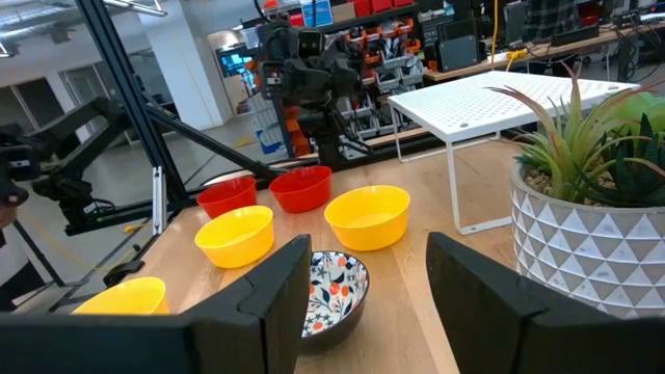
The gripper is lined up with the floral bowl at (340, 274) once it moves 0 cm to the left and 15 cm down.
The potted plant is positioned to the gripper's right.
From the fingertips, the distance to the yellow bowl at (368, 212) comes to 41 cm.
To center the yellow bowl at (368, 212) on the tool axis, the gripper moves 4 cm to the right and 16 cm down.
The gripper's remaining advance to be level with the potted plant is 11 cm.
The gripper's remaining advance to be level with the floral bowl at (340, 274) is 19 cm.
